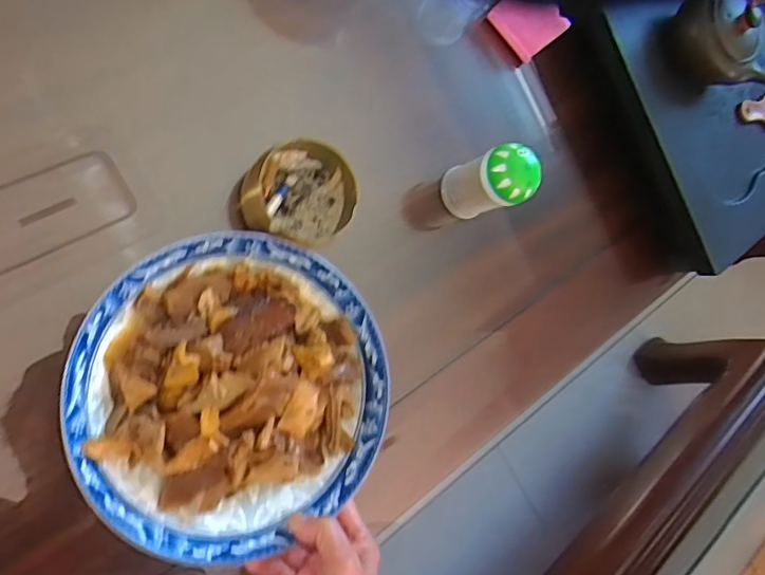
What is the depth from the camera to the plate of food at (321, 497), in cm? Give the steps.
Edges: (226, 231), (224, 566)
True span across the view ≈ 22.5 cm
Apparent span = √((226 - 224)² + (566 - 231)²) = 335 px
Focal length ≈ 590 px
Depth = focal length × true span / apparent span = 590 × 22.5 / 335 = 39.6 cm
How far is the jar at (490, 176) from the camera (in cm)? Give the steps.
Edges: (443, 204), (539, 160)
True span across the view ≈ 8.9 cm
Apparent span = √((539 - 443)² + (204 - 160)²) = 106 px
Depth = focal length × true span / apparent span = 590 × 8.9 / 106 = 49.5 cm
